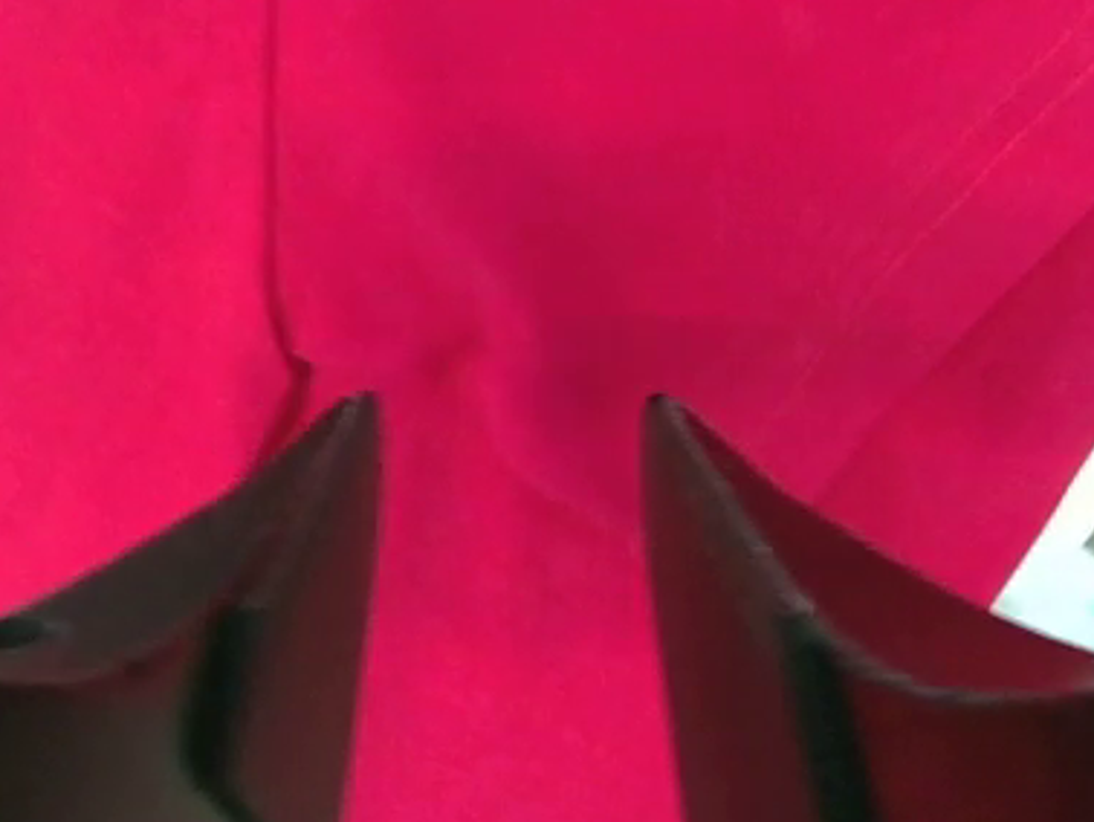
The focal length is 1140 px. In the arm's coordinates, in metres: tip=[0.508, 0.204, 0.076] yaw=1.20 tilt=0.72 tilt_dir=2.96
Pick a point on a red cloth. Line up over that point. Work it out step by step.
Red cloth: at (525, 1)
Where the gripper would land: (560, 340)
Error right in the image ≈ -0.005 m
Error up in the image ≈ 0.057 m
Image right, in the arm's axes = (cos(yaw), sin(yaw)) = (cos(1.20), sin(1.20)) = (0.362, 0.932)
Image up, in the arm's axes = (-sin(yaw), cos(yaw)) = (-0.932, 0.362)
Move = error right × image right + error up × image up = -0.005 × (0.362, 0.932) + 0.057 × (-0.932, 0.362) = (-0.055, 0.016) m
New position = tip + move = (0.508, 0.204) + (-0.055, 0.016) = (0.453, 0.220) m
Distance to move = √((-0.055)² + 0.016²) = 0.057 m
Lined up to begin with (within 0.02 m)? 0.057 ≥ 0.02, so no
